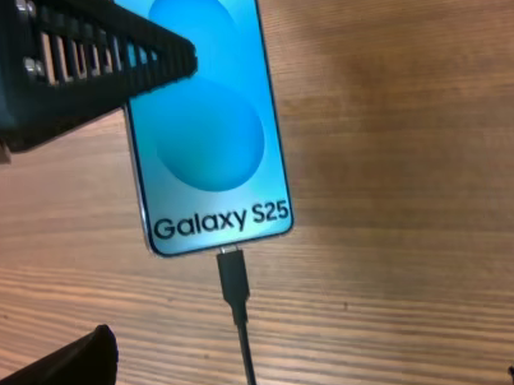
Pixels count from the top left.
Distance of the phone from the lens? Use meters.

0.187 m

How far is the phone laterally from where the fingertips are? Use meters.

0.052 m left

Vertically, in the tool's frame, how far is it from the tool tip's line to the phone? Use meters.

0.025 m up

